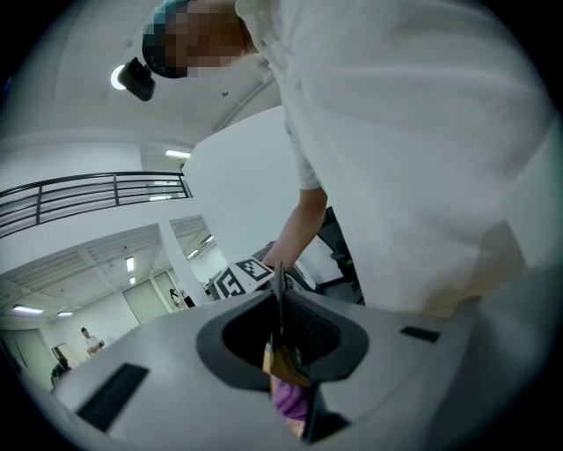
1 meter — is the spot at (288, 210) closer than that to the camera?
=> no
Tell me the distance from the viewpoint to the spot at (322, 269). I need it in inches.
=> 75.2 inches
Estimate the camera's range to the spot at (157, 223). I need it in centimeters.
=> 180.6 centimeters
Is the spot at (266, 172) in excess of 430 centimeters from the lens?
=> no
